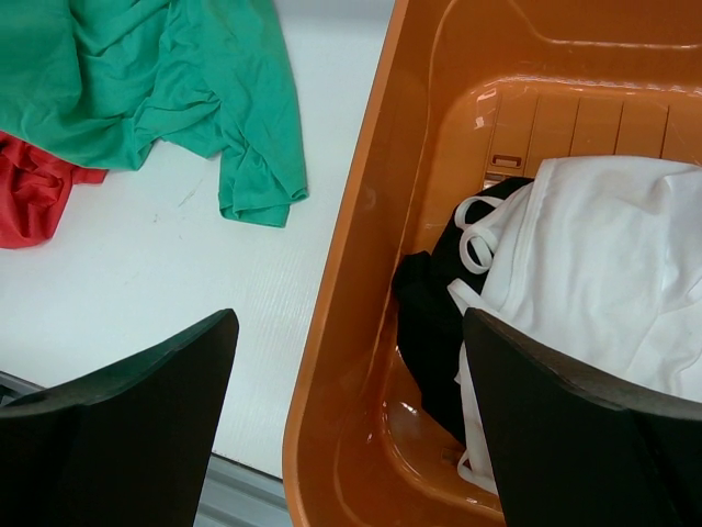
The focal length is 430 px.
how far is the white garment at [592, 251] in front of gripper along the direction its pointing
Answer in centimeters.
Answer: About 8.4 centimeters along the axis.
State the lateral offset of the white garment at [592, 251] with respect to the gripper tips. Answer in centimeters.
Answer: Probably 14.2 centimeters right.
